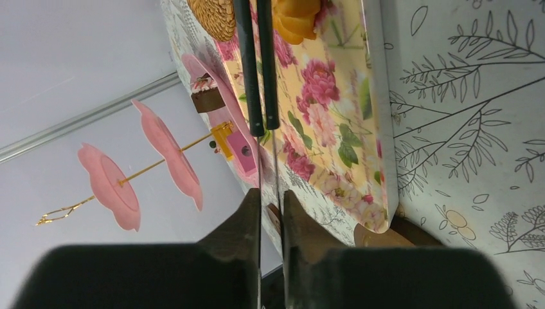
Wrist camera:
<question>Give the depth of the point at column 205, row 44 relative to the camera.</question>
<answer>About 384 mm from the camera.</answer>
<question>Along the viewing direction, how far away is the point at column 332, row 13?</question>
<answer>Depth: 130 mm.</answer>
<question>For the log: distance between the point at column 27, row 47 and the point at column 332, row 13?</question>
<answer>approx 613 mm</answer>
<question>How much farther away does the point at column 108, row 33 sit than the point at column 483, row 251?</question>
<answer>Looks like 446 mm.</answer>
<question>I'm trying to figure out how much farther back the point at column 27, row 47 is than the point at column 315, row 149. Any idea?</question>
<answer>The point at column 27, row 47 is farther by 271 mm.</answer>
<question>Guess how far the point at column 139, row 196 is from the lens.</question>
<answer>The depth is 877 mm.</answer>
